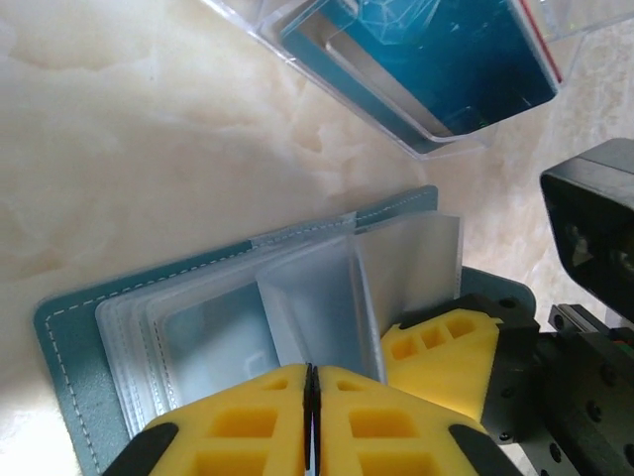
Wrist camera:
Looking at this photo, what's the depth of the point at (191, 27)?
It's 101 mm away.

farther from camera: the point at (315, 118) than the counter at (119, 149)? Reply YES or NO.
YES

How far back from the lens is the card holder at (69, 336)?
Depth: 93 mm.

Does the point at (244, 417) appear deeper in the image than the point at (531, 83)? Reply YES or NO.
NO

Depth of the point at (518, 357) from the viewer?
Around 148 mm.

